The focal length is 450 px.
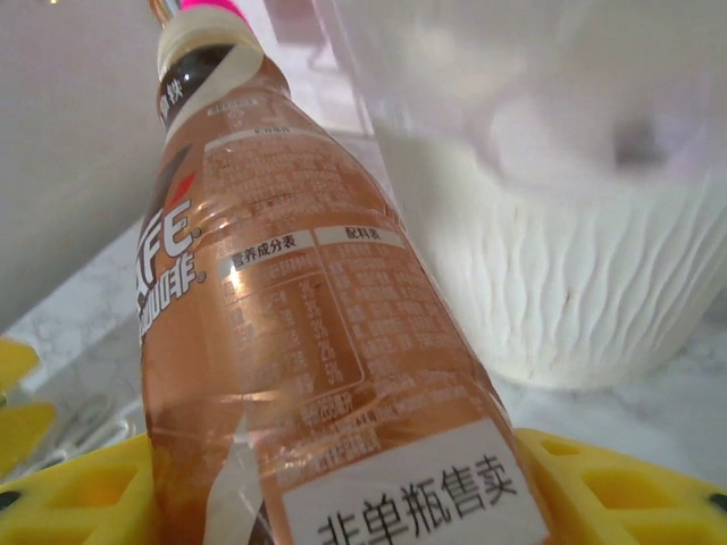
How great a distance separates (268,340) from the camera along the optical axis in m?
0.068

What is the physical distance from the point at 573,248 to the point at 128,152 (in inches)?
27.15

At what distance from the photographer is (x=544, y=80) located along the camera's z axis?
13.7cm

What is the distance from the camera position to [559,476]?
69 mm

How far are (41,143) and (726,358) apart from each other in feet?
2.573

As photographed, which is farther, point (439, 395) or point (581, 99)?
point (581, 99)

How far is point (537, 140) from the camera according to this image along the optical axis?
0.516ft

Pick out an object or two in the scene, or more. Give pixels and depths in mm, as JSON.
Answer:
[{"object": "ribbed bin wall", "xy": [591, 296], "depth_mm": 239}]

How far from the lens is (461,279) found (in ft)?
0.916

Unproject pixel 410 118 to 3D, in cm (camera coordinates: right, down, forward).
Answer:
(2.0, -6.7, 19.0)

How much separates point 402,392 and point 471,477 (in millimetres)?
15

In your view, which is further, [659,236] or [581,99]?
[659,236]

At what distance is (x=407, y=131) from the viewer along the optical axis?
8.08 inches

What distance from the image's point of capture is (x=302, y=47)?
60.5 cm

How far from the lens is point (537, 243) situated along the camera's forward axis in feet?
0.713

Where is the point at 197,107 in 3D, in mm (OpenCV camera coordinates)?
(-39, -39, 104)

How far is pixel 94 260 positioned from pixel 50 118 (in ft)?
0.646

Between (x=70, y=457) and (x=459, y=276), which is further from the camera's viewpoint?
(x=70, y=457)
